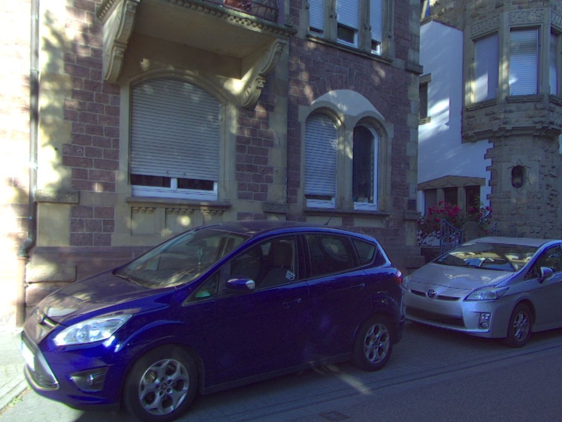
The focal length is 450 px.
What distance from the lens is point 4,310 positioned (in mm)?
5861

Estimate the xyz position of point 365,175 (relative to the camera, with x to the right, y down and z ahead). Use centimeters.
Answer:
(205, -85, 1159)

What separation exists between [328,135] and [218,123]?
9.80ft

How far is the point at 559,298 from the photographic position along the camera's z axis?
7465 mm

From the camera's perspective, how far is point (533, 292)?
695 cm

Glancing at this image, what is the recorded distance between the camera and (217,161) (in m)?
8.04

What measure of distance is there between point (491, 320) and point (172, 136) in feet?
18.0

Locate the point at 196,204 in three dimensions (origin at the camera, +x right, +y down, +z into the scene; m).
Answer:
(-1.45, -0.11, 7.55)

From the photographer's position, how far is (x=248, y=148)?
27.2 feet

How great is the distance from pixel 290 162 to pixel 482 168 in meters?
9.03

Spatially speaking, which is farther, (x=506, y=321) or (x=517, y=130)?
(x=517, y=130)

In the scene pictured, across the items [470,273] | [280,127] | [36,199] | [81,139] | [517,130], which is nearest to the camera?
[36,199]

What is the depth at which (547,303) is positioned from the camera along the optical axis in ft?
23.6

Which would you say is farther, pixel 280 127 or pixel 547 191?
pixel 547 191

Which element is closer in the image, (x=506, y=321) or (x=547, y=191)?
(x=506, y=321)

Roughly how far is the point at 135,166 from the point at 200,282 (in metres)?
3.99

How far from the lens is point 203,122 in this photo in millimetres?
7953

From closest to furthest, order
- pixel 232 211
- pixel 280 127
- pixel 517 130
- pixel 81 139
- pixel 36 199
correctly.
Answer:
pixel 36 199
pixel 81 139
pixel 232 211
pixel 280 127
pixel 517 130

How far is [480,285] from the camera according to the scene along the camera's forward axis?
665cm

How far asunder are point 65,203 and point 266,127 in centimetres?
386

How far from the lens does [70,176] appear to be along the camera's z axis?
249 inches

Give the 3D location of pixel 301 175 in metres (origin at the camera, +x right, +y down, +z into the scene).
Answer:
(0.39, -0.68, 9.36)

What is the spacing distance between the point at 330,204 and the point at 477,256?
119 inches
